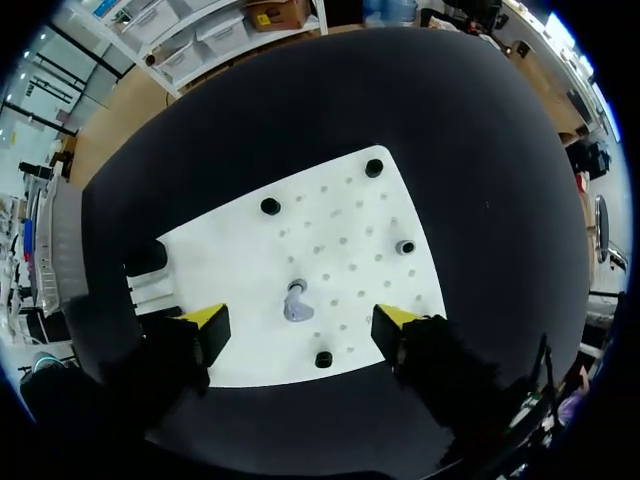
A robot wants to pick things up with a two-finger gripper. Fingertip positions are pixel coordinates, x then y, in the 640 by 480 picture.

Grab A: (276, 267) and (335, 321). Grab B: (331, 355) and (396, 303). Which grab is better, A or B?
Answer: A

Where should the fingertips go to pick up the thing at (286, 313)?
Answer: [[278, 313], [322, 283]]

